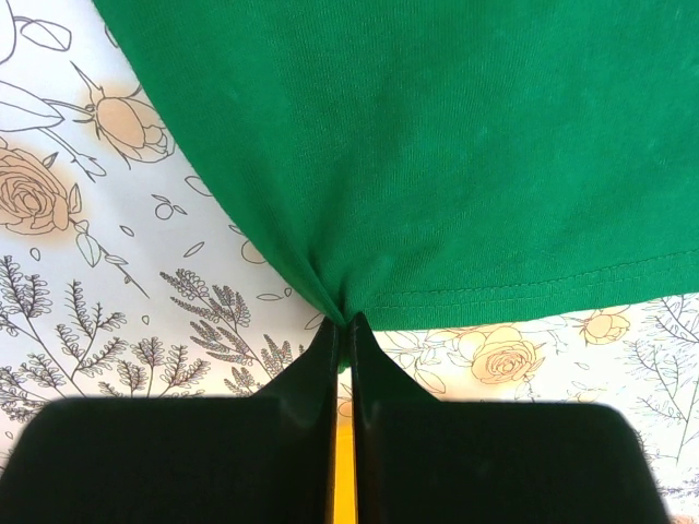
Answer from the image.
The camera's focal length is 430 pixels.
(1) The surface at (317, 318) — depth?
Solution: about 15.0 centimetres
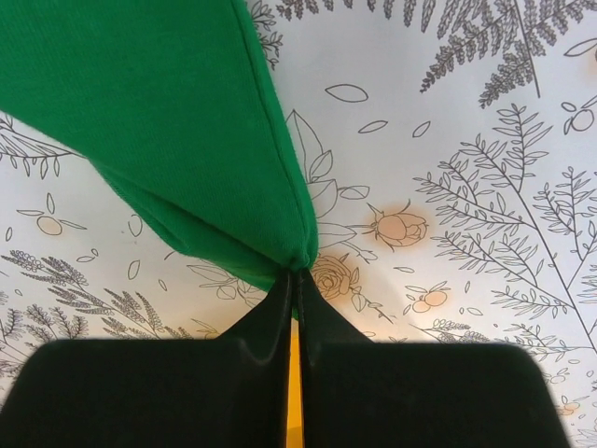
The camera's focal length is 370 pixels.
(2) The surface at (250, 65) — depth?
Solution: about 10.1 centimetres
